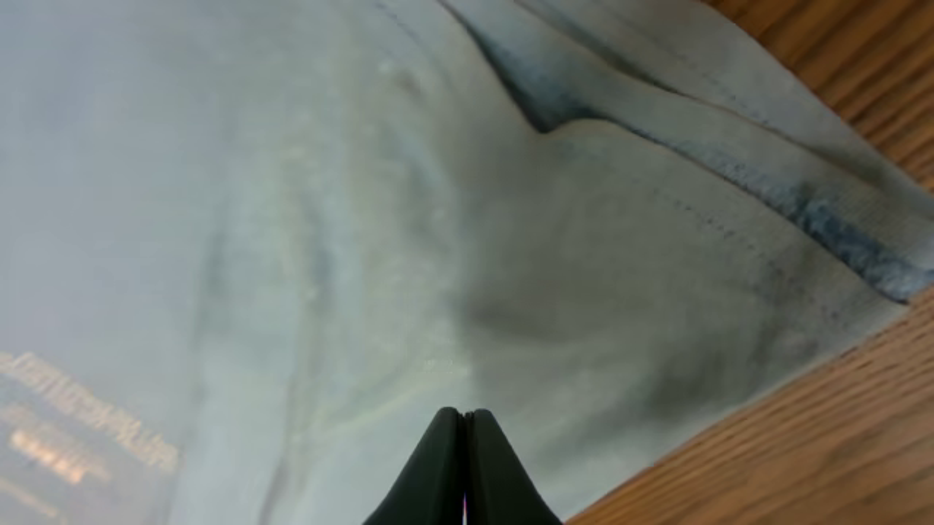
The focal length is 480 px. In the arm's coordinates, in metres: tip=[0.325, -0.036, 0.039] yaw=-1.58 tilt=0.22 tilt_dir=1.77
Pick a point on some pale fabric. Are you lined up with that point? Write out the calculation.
Pale fabric: at (318, 255)
Going straight down, the gripper lands at: (499, 304)
Error right in the image ≈ -0.057 m
Error up in the image ≈ 0.008 m
Image right, in the arm's axes = (cos(yaw), sin(yaw)) = (cos(-1.58), sin(-1.58)) = (-0.009, -1.000)
Image up, in the arm's axes = (-sin(yaw), cos(yaw)) = (1.000, -0.009)
Move = error right · image right + error up · image up = -0.057 · (-0.009, -1.000) + 0.008 · (1.000, -0.009) = (0.009, 0.057) m
New position = tip + move = (0.325, -0.036) + (0.009, 0.057) = (0.334, 0.021) m
Distance to move = √(0.009² + 0.057²) = 0.058 m
Lined up (within 0.02 m)? 0.058 ≥ 0.02, so no
